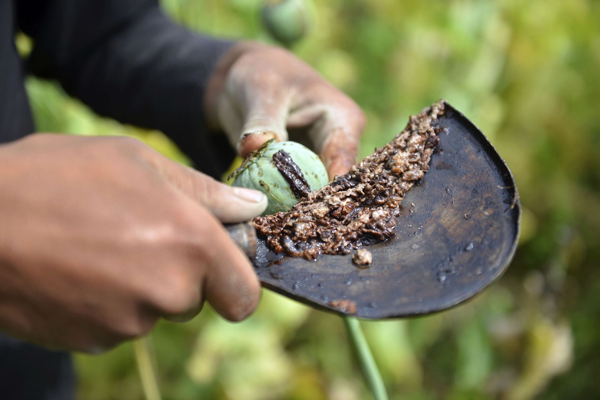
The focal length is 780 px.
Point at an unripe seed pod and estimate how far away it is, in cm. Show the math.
Position in the image: (282, 173)
Edge pixels: (229, 177), (326, 173)
Apparent size = √((326 - 229)² + (177 - 173)²) = 97 px
Actual size ≈ 4.3 cm
Distance = focal length × actual size / apparent size = 780 × 4.3 / 97 = 34.6 cm
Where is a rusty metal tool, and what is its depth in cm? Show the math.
Position in the image: (422, 240)
Edge pixels: (297, 300), (516, 187)
Apparent size = √((516 - 297)² + (300 - 187)²) = 246 px
Actual size ≈ 10.0 cm
Distance = focal length × actual size / apparent size = 780 × 10.0 / 246 = 31.7 cm
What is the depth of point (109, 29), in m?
0.487
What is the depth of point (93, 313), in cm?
27.3
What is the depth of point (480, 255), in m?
0.309
